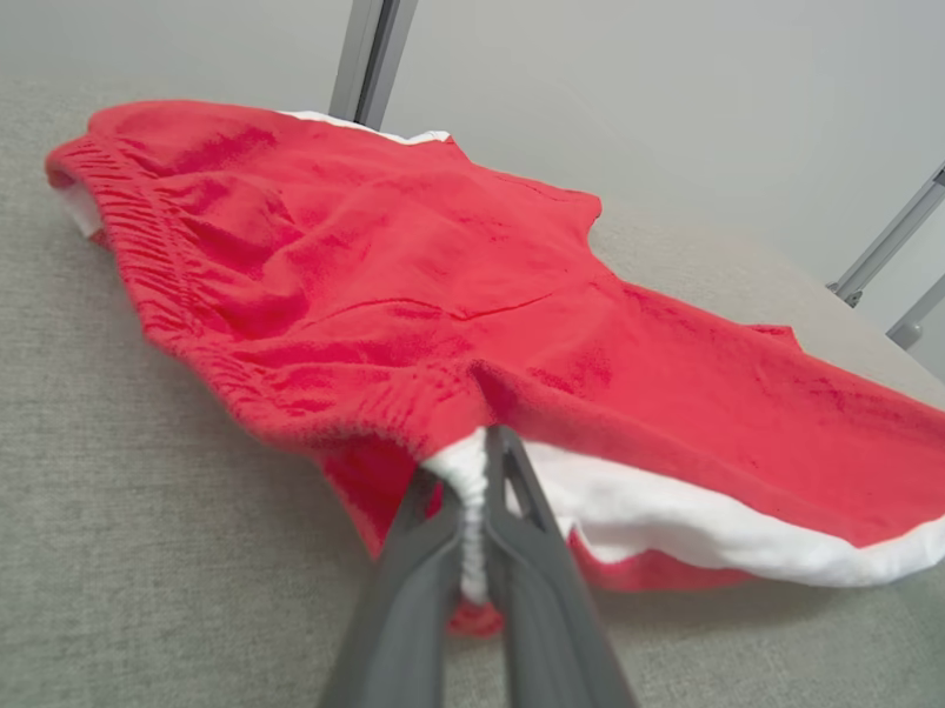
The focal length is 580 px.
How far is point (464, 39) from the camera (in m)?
0.640
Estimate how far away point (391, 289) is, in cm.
20.7
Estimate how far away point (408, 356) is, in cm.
18.8
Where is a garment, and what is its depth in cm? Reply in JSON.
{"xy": [396, 272], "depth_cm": 21.9}
